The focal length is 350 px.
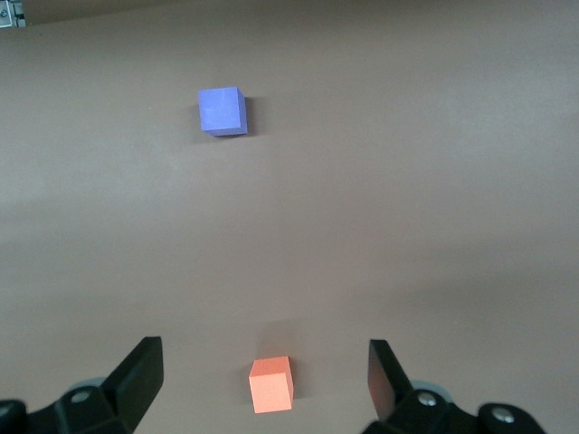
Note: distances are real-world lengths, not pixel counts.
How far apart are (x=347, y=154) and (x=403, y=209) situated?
0.130 metres

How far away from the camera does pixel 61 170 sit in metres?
0.596

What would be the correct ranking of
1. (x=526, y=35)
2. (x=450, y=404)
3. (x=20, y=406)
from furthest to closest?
(x=526, y=35) > (x=20, y=406) > (x=450, y=404)

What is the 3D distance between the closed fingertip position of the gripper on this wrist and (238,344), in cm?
48.6

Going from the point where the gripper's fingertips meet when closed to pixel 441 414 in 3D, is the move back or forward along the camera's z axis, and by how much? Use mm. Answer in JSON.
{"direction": "back", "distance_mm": 66}

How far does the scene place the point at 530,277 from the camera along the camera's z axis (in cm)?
58.1

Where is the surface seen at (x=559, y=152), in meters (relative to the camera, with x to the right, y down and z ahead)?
(0.432, -0.107, 0.559)

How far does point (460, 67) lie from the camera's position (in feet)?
1.812

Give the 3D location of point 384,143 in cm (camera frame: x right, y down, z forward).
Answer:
(15.2, -12.2, 56.9)

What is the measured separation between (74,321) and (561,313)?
84.6cm

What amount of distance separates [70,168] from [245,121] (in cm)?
31.5

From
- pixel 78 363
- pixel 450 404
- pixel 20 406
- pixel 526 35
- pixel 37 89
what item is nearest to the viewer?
pixel 450 404

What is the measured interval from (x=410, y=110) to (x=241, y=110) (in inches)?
10.63

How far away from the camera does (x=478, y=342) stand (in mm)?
596

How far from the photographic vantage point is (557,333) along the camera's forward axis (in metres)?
0.588

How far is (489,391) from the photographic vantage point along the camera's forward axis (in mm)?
604

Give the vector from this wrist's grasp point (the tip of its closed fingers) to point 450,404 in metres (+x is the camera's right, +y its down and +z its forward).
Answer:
(0.058, -0.004, -0.060)

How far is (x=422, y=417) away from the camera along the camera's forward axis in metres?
0.096

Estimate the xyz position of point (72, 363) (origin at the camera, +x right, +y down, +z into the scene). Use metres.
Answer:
(-0.399, 0.265, 0.632)

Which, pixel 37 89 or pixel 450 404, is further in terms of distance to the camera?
pixel 37 89

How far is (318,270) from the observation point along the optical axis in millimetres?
595

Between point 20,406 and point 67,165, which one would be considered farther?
point 67,165

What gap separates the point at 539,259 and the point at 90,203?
0.767 metres

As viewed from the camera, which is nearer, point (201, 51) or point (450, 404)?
point (450, 404)

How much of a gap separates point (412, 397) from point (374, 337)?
0.530 meters

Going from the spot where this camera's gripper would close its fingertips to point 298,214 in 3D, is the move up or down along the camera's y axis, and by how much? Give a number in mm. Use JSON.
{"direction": "up", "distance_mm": 66}

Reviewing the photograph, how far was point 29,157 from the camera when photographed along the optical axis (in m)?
0.596
